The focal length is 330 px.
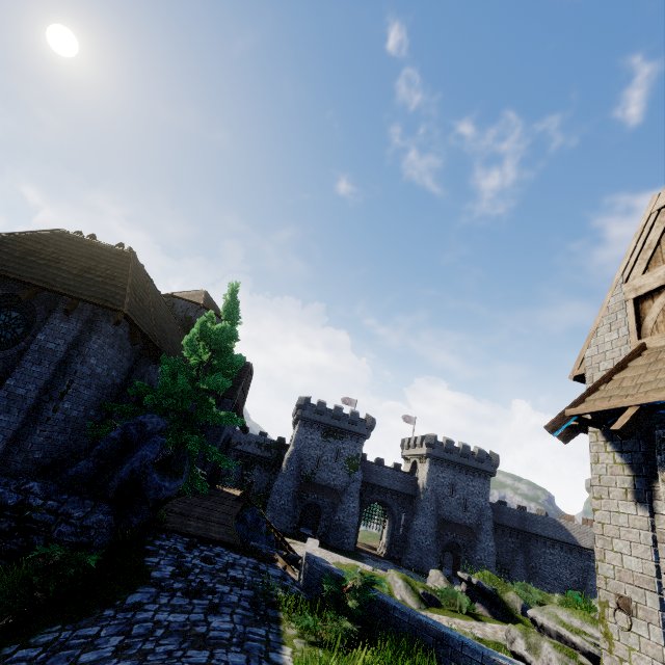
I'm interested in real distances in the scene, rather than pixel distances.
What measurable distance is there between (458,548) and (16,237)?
55.4 metres

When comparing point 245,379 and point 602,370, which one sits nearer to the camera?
point 602,370

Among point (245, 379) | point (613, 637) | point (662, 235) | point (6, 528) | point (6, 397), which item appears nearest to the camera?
point (613, 637)

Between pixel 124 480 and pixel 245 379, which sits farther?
pixel 245 379

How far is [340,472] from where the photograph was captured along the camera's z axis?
1810 inches

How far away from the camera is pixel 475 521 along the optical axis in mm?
46750

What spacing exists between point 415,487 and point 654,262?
50.3 m

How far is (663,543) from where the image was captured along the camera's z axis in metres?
4.59

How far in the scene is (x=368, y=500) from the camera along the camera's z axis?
159 ft

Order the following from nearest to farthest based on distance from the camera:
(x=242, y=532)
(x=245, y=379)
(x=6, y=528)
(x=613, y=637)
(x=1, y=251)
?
(x=613, y=637), (x=6, y=528), (x=1, y=251), (x=242, y=532), (x=245, y=379)

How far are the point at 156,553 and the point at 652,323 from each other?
12.1 m

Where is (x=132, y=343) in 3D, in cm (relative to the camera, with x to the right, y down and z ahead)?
(-719, 39, 1195)

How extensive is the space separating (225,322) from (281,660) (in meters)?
10.8

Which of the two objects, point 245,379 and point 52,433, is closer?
point 52,433

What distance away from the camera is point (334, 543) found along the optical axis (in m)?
41.8

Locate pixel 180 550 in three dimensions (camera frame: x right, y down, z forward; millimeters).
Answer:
(-4224, 6041, 9227)

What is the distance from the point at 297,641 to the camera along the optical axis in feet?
20.0

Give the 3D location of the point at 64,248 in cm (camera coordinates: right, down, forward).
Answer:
(-1013, -317, 1259)

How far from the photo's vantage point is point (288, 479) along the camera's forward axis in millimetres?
43812

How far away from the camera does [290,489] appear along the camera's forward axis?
4341 cm

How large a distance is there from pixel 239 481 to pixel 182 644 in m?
45.0

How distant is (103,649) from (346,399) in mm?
54513

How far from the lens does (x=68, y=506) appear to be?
881 cm
